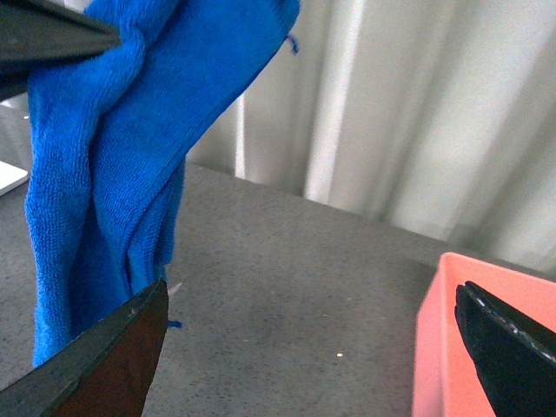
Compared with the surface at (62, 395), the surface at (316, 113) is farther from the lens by 0.478 m.
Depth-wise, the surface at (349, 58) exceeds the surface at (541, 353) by 0.365 m.
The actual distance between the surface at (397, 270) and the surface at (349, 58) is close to 0.301 m.
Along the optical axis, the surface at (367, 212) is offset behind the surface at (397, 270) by 0.114 m.
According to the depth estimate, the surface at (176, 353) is 0.382 m from the camera.
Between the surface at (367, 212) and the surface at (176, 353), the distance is 0.394 m.
